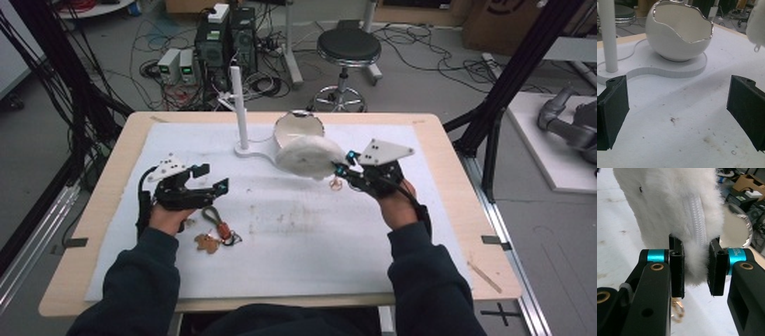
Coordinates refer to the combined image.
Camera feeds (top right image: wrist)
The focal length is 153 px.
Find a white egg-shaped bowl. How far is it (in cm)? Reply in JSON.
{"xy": [677, 34], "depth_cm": 25.2}
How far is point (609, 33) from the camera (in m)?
0.221
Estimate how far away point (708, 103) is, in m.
0.248
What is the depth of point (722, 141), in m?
0.196
